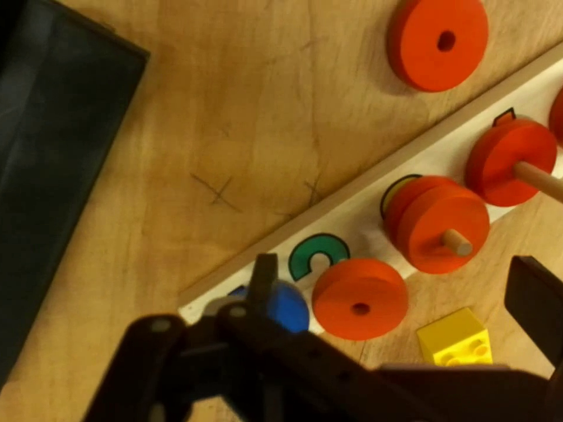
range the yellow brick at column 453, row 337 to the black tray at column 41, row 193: 0.194 metres
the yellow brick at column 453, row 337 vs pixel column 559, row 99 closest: Pixel column 559, row 99
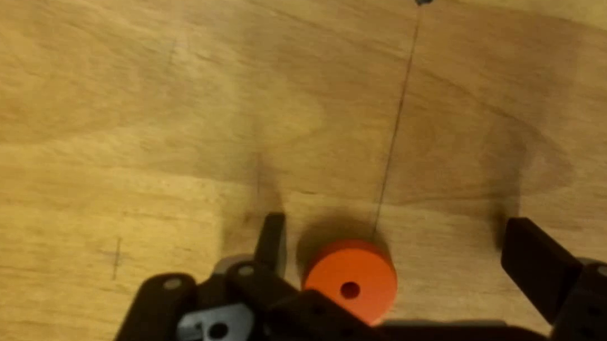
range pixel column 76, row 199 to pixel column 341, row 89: 0.106 metres
